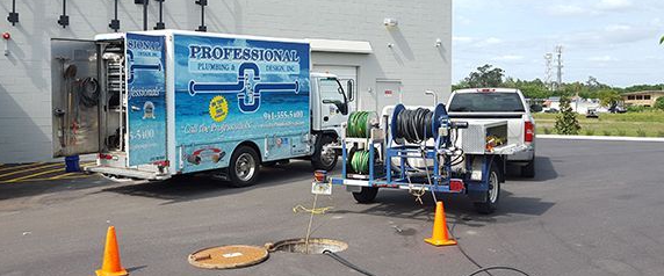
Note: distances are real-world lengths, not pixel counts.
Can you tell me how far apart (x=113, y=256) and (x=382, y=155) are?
15.6 ft

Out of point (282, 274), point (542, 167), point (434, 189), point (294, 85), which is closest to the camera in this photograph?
point (282, 274)

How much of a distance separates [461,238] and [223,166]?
5.94 m

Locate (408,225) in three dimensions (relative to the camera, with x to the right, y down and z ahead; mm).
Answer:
(1075, 1240, 9704)

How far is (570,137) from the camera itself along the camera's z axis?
3026cm

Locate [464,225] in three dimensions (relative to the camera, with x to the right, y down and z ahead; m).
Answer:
(1.88, 1.24, 9.72)

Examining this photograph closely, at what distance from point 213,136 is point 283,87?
7.68 feet

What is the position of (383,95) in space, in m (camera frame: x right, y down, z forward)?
(1.92, -1.58, 25.48)

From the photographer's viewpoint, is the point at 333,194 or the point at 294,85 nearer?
the point at 333,194

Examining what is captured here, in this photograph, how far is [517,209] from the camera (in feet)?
36.6

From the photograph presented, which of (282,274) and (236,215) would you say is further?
(236,215)

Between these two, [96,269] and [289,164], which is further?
[289,164]

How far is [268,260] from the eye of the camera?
763 centimetres

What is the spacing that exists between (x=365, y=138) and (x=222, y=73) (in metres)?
3.95

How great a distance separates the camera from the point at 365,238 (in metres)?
8.83

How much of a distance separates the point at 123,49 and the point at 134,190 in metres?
2.90

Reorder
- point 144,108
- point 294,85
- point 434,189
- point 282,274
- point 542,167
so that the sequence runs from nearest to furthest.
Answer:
point 282,274, point 434,189, point 144,108, point 294,85, point 542,167

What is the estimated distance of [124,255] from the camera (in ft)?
25.7

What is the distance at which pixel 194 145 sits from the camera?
41.8ft

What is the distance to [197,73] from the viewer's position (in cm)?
1274

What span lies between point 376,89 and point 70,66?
47.5ft

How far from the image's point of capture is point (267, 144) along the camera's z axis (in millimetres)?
14400

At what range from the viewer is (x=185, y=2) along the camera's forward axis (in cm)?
2036
